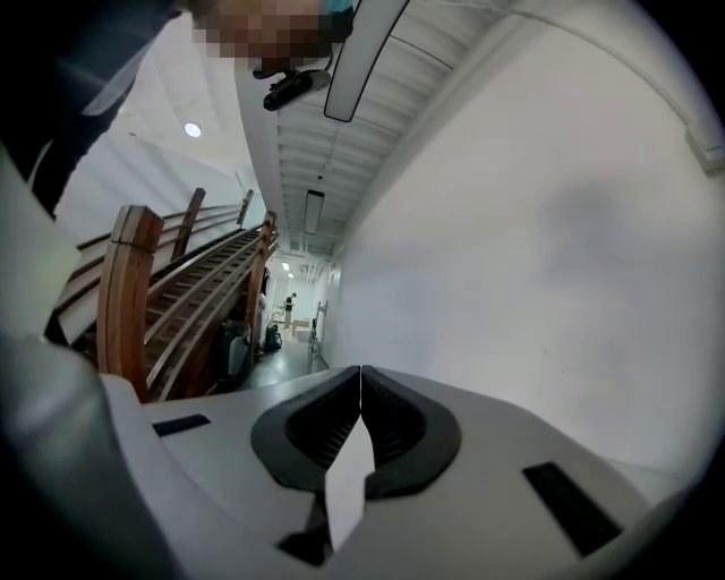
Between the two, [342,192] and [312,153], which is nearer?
[312,153]

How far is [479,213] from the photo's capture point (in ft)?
1.722

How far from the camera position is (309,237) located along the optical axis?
3.482 meters

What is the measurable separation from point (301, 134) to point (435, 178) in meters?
1.382

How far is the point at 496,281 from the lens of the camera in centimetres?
45.3

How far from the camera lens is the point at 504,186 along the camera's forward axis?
0.422 m

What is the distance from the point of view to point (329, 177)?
1860mm

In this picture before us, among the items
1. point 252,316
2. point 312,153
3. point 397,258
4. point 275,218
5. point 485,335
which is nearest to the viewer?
point 485,335

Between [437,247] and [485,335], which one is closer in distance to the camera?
[485,335]

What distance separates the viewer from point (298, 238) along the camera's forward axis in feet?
12.181

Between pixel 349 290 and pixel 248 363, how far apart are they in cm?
177.4

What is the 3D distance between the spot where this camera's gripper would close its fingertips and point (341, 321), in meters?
2.169

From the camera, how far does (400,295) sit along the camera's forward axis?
989mm

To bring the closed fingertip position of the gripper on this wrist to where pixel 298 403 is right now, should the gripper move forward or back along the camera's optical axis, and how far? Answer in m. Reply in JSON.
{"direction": "back", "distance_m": 0.053}

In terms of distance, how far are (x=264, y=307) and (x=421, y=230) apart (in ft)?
9.600

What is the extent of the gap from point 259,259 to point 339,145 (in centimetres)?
183.9

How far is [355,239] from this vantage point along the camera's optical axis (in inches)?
85.85

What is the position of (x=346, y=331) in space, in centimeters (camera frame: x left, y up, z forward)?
(22.0, -51.4, 197.0)

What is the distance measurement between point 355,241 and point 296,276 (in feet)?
8.972

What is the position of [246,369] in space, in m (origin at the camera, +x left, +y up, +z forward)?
(1.595, -1.110, 1.914)

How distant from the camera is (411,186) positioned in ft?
3.278

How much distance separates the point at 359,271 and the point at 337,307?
0.958 m

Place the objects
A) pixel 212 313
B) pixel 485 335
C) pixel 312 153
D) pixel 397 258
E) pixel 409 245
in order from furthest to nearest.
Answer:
pixel 312 153 → pixel 212 313 → pixel 397 258 → pixel 409 245 → pixel 485 335

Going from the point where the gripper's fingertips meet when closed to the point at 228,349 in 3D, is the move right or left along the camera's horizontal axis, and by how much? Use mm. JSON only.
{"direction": "left", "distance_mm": 1398}

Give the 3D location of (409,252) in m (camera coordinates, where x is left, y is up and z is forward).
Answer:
(-0.257, 0.205, 0.958)

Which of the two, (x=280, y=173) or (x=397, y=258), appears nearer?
(x=397, y=258)

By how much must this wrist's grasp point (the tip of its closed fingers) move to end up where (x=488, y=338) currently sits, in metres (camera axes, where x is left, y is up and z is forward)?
(-0.389, -0.103, 0.345)
